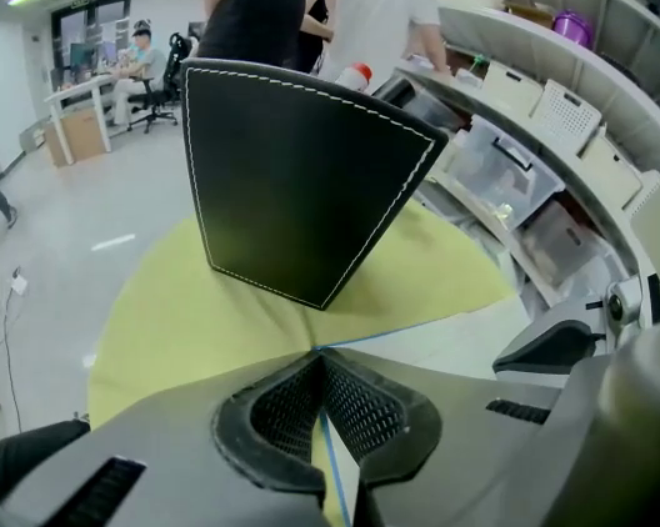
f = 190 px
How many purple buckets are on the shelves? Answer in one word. One
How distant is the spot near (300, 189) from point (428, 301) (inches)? 6.6 inches
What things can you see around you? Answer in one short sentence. I can see a black item with white stitching, a yellow cloth, shelves of plastic bins, a desk, an office chair and some people.
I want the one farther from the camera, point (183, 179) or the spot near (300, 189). Point (183, 179)
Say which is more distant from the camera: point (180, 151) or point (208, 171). Point (180, 151)
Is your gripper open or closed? Closed, or nearly so
